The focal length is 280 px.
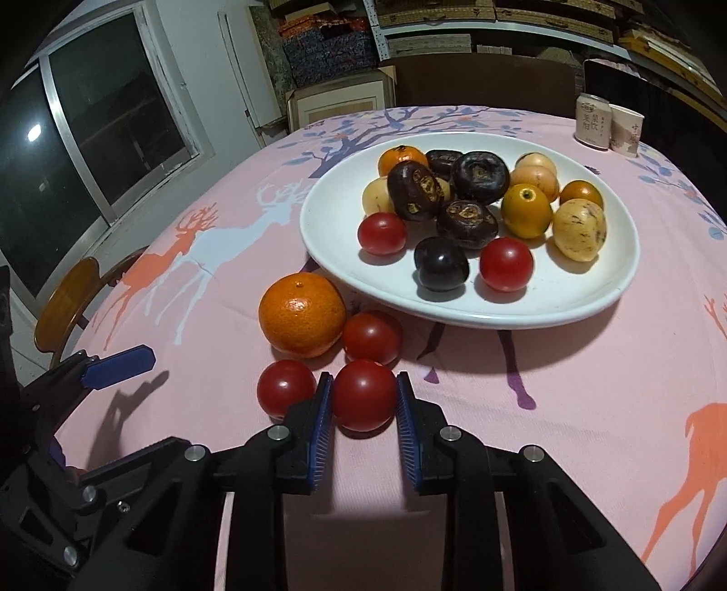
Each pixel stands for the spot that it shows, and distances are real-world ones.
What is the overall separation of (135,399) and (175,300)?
0.104 metres

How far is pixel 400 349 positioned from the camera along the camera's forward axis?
0.451ft

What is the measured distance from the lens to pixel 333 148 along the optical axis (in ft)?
1.275

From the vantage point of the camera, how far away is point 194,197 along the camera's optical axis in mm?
1096

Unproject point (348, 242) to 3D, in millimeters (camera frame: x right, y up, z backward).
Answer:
(-12, 48, -195)

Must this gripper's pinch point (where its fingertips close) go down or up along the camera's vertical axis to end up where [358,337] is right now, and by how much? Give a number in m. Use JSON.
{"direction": "up", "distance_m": 0.024}

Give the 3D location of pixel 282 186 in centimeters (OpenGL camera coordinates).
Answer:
(-10.7, 16.0, -32.6)

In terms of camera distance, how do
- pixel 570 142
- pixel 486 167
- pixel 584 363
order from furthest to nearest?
1. pixel 570 142
2. pixel 486 167
3. pixel 584 363

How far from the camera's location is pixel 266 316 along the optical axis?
14.0 cm

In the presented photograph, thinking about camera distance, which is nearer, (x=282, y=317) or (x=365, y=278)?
(x=282, y=317)

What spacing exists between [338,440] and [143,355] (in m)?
0.141

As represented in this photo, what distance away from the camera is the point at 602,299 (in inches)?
3.72

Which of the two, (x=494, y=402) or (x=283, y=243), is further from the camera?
(x=283, y=243)

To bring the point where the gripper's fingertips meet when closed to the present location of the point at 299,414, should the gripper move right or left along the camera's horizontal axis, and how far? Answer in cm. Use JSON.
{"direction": "left", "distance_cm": 2.4}

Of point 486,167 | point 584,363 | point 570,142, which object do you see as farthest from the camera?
point 570,142

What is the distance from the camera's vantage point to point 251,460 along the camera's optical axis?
6.5cm

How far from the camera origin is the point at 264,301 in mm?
144

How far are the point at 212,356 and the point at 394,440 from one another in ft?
0.441

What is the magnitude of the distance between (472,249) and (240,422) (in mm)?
173

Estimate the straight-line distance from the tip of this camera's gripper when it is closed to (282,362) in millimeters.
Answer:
42

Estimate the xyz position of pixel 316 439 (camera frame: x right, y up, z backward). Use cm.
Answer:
(-1.5, -4.0, -8.0)

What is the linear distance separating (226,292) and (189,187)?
125.5 centimetres

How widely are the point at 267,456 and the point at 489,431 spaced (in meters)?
0.095

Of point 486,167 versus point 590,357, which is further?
point 486,167

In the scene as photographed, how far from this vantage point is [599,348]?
0.115 m

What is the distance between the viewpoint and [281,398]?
0.384ft

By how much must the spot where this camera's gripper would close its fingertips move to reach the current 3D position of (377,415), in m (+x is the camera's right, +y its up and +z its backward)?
(0.004, -0.007, 0.020)
